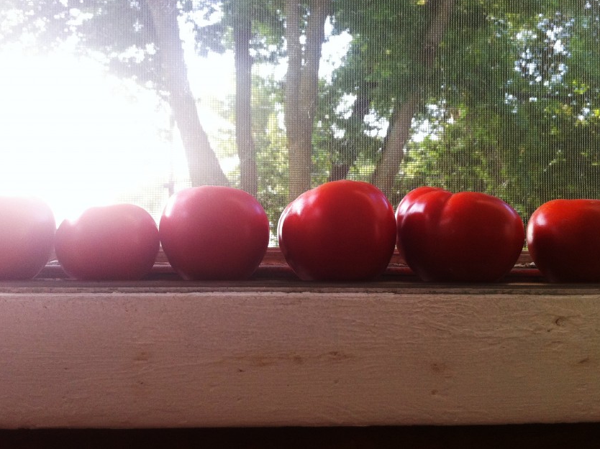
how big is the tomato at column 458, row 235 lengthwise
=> It comes to about 8.3 cm.
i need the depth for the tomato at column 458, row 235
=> It's 38.0 cm away.
